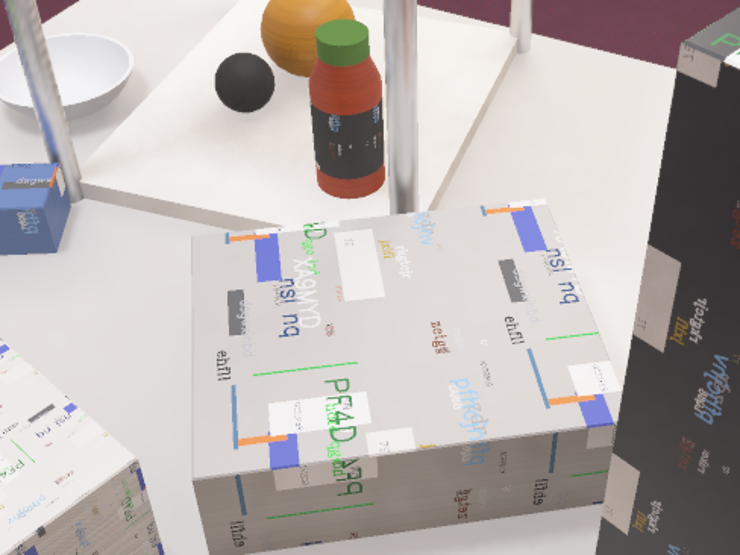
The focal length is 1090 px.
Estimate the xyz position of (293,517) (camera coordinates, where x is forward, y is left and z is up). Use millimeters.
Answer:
(480, 33, -104)

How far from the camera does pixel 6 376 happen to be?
1.545ft

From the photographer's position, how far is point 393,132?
561 mm

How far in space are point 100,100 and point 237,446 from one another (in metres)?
0.352

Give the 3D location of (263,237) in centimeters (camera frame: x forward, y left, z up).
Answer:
(56.7, 5.5, 2.1)

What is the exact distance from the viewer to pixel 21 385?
0.467m

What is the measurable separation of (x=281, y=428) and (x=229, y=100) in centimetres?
30.7

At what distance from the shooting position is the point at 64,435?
0.445 m

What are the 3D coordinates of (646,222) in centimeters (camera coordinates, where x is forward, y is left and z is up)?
(65.5, -16.8, 3.4)

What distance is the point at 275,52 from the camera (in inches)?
29.08

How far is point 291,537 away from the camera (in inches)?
19.26

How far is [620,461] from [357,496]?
0.155 meters

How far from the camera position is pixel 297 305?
52.8 centimetres

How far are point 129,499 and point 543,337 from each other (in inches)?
7.75

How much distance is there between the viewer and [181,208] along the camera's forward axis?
0.667 metres

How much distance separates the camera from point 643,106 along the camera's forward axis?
2.453 feet

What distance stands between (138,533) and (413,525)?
121 millimetres
